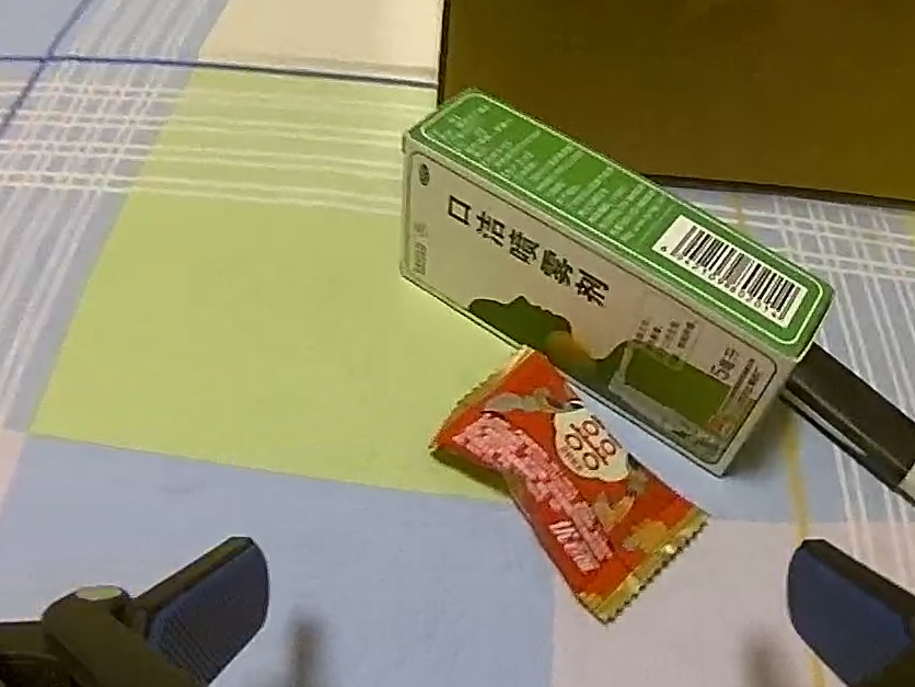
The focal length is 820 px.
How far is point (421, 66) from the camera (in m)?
0.312
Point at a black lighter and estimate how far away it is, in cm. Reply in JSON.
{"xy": [865, 425], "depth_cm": 23.0}
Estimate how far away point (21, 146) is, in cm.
25.9
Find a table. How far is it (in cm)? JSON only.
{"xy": [137, 266], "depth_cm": 23.7}
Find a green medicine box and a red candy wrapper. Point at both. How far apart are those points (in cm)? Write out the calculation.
Green medicine box: pixel (607, 277), depth ~ 19.8 cm
Red candy wrapper: pixel (569, 480), depth ~ 20.0 cm
Difference across the image ~ 5.0 cm
Depth difference = 20.0 - 19.8 = 0.2 cm
Total distance = sqrt(difference across the image**2 + depth difference**2) = sqrt(5.0**2 + 0.2**2) = 5.0 cm
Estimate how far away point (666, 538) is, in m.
0.204
